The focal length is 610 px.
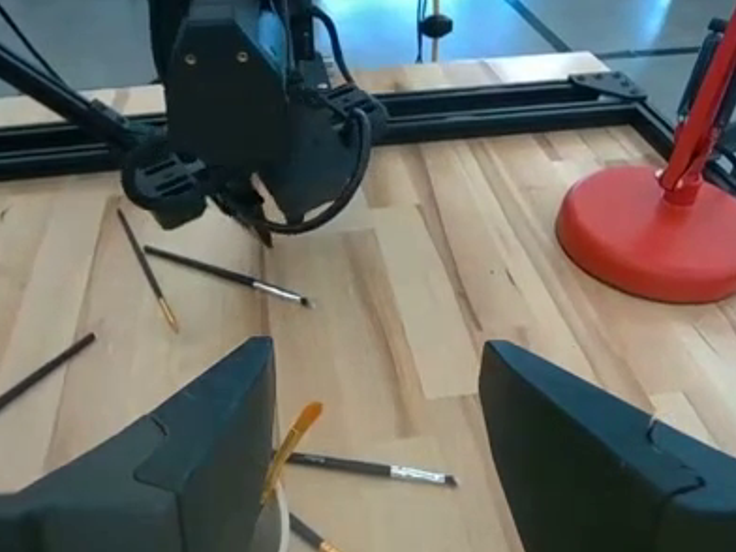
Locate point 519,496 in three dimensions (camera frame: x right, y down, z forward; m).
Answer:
(0.022, 0.033, 0.091)

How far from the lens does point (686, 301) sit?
44.9cm

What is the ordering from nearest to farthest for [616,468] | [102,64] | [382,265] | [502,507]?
[616,468] < [502,507] < [382,265] < [102,64]

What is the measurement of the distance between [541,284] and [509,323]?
5.1 cm

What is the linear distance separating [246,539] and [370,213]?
17.82 inches

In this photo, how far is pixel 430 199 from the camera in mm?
544

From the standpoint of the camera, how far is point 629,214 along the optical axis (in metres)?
0.484

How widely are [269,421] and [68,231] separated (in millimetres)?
472

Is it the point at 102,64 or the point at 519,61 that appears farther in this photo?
the point at 102,64

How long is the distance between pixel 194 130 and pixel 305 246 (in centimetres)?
19.6

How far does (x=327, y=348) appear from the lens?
0.411 m

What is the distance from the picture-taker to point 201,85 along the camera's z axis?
0.289 meters

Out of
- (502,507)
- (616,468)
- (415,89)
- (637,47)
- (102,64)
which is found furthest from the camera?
(637,47)

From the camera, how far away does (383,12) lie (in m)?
3.233

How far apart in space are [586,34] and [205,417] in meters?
3.441

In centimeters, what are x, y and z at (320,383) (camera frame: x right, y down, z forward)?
(-3.1, 7.0, 38.9)

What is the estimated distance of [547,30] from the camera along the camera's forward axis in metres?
3.140

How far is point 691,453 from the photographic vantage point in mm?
68

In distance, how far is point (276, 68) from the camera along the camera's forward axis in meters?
0.292

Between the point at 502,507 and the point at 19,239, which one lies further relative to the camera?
the point at 19,239

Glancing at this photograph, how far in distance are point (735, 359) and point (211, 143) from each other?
1.186ft

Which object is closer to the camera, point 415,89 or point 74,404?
point 74,404

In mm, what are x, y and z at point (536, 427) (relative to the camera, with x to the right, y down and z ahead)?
(23, 21, 84)
